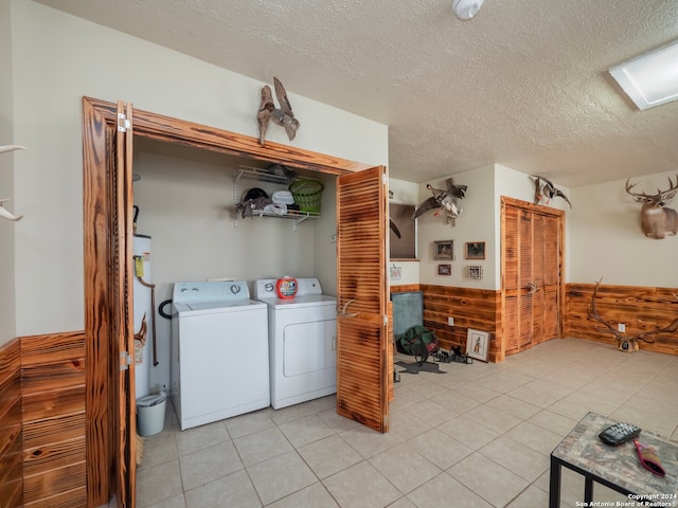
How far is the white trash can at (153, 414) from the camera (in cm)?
220.5
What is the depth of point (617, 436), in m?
1.251
